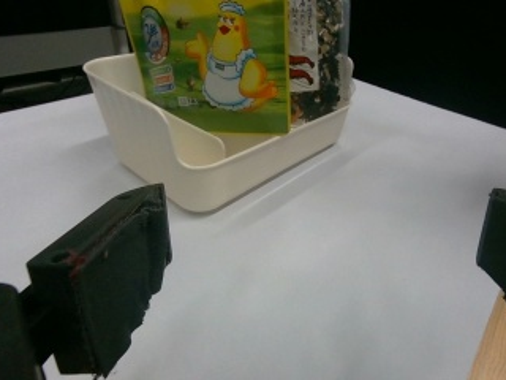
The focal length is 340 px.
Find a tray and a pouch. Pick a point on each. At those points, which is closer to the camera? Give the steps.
Tray: at (171, 149), depth ≈ 23.4 cm
Pouch: at (211, 54), depth ≈ 26.1 cm
Comparison: 23.4 < 26.1
Closer: tray
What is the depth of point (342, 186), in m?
0.335
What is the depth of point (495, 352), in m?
0.220
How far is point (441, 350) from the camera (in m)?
0.206
